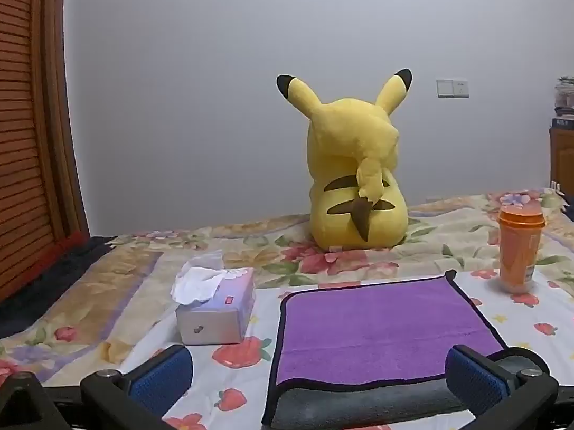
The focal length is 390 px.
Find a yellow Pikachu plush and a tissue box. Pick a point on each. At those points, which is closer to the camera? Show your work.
Yellow Pikachu plush: pixel (351, 141), depth ≈ 79.1 cm
Tissue box: pixel (219, 319), depth ≈ 49.6 cm
Comparison: 49.6 < 79.1
Closer to the camera: tissue box
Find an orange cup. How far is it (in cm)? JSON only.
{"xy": [521, 224], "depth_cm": 53.5}
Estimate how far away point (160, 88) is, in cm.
161.2
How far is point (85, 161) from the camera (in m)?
1.692
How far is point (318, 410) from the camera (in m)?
0.352
